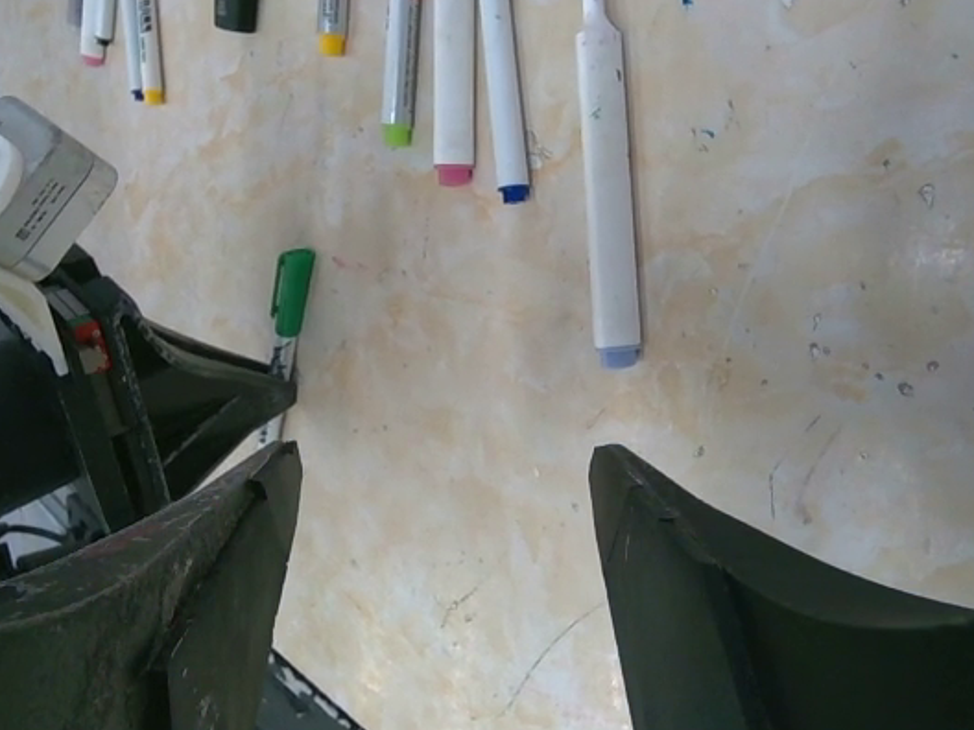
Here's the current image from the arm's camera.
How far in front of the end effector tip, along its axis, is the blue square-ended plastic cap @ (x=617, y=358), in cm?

4.9 cm

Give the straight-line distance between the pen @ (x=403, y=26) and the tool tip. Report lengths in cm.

16.6 cm

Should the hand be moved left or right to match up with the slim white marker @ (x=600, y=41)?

Right

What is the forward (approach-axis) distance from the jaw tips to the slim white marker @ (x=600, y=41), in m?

0.109 m

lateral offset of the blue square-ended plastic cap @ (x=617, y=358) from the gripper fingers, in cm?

4.6 cm to the right

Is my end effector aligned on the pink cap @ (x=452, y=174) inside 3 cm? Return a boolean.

True

